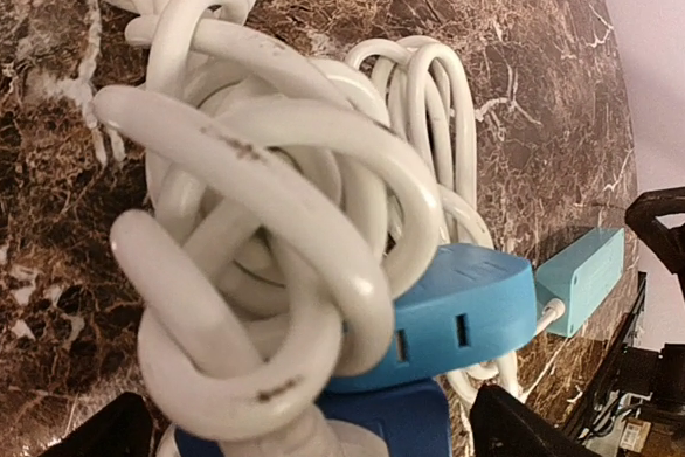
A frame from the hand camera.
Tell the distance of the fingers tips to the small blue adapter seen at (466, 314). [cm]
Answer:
4.9
